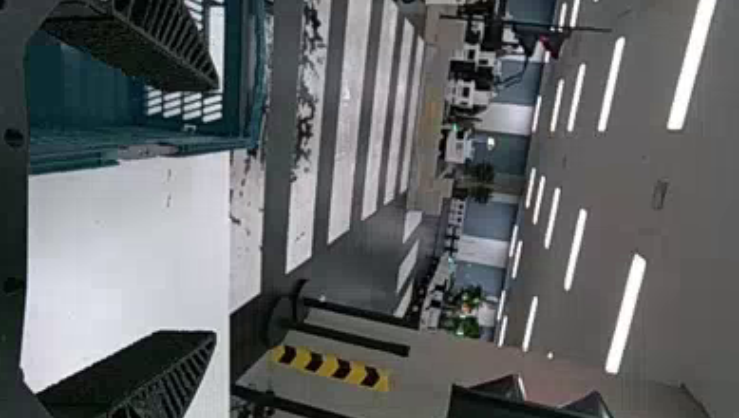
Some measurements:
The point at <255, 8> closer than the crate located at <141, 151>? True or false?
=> False.
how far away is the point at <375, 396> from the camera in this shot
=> Approximately 2.53 m.
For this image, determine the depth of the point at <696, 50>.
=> Close to 3.35 m.
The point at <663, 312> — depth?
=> 3.19 m from the camera.
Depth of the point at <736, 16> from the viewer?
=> Roughly 2.92 m.
